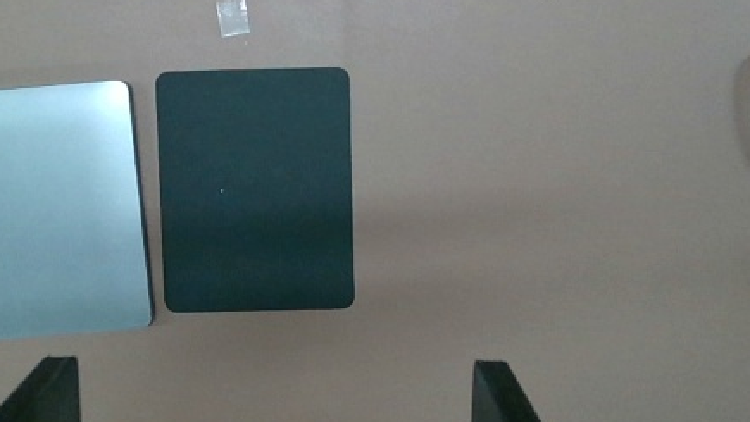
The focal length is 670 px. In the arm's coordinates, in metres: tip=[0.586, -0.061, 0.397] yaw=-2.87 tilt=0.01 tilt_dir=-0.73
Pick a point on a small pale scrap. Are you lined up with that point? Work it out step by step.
Small pale scrap: pixel (231, 11)
Where the gripper would land: (309, 156)
Error right in the picture ≈ -0.062 m
Error up in the picture ≈ 0.124 m
Picture right, in the arm's axes = (cos(yaw), sin(yaw)) = (cos(-2.87), sin(-2.87)) = (-0.963, -0.268)
Picture up, in the arm's axes = (-sin(yaw), cos(yaw)) = (0.268, -0.963)
Move = error right · picture right + error up · picture up = -0.062 · (-0.963, -0.268) + 0.124 · (0.268, -0.963) = (0.093, -0.103) m
Goal = tip + move = (0.586, -0.061) + (0.093, -0.103) = (0.679, -0.164) m
Length of the move = √(0.093² + (-0.103)²) = 0.139 m
Lined up (within 0.02 m)? 0.139 ≥ 0.02, so no
